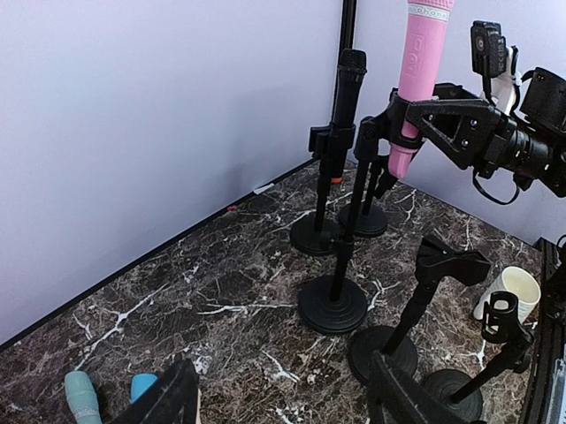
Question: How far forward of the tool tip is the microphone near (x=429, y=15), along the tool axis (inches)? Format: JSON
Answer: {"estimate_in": 6.8}

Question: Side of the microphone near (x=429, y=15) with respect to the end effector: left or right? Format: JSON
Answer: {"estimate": "right"}

